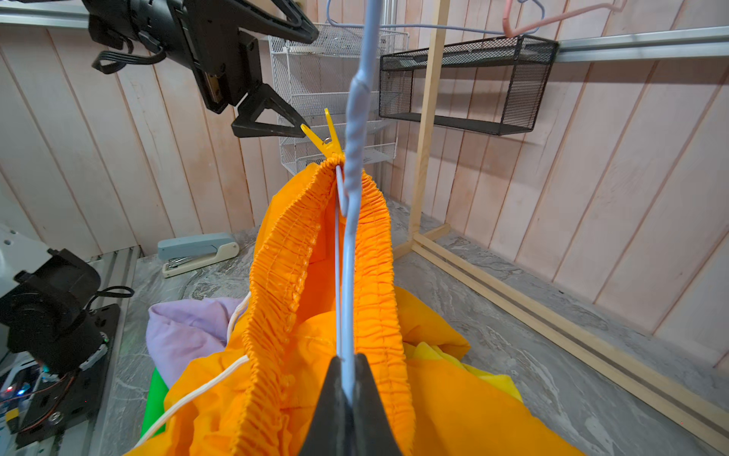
how wide is the white stapler, more than 4 cm?
(A) No
(B) Yes
(B)

Quick one: depth of the white stapler?
(A) 91.6 cm
(B) 53.2 cm
(B)

